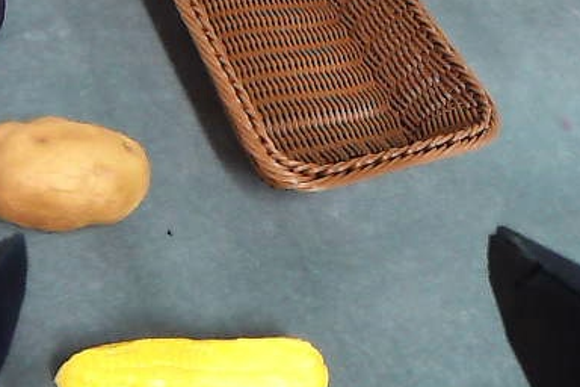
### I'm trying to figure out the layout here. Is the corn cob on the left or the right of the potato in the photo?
Right.

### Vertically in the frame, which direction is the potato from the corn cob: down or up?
Up.

